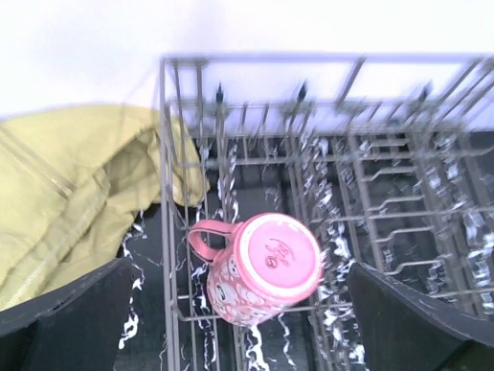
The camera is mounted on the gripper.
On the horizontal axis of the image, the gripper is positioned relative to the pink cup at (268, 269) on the left.
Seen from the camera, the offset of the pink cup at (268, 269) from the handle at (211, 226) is 5 centimeters to the right, 4 centimeters down and 5 centimeters back.
